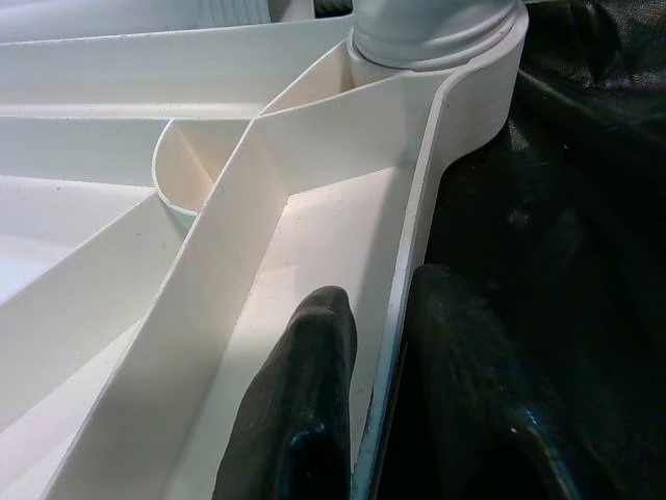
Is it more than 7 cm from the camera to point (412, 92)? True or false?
True.
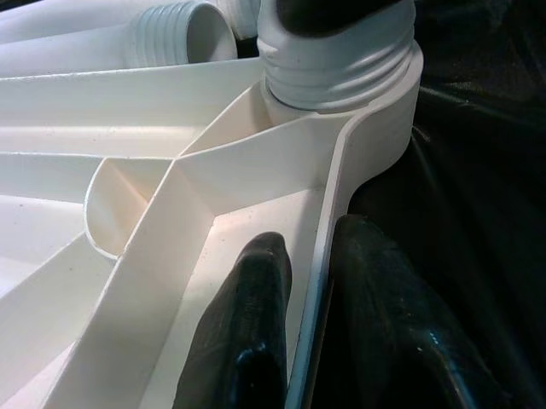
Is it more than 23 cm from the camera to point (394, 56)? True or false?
False.
